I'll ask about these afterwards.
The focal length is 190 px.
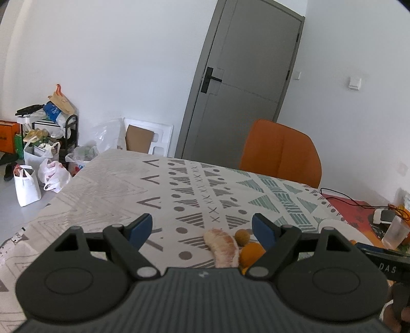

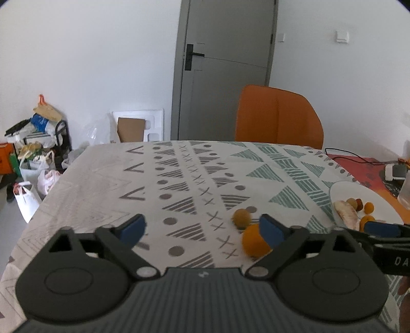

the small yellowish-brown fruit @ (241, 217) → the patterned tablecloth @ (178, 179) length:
13.8cm
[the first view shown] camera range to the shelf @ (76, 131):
149.4cm
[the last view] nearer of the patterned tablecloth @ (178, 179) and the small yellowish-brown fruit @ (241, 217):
the small yellowish-brown fruit
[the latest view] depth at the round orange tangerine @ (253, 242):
20.3cm
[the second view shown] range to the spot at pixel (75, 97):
132.2cm
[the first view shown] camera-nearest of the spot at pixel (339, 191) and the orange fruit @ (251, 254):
the orange fruit @ (251, 254)
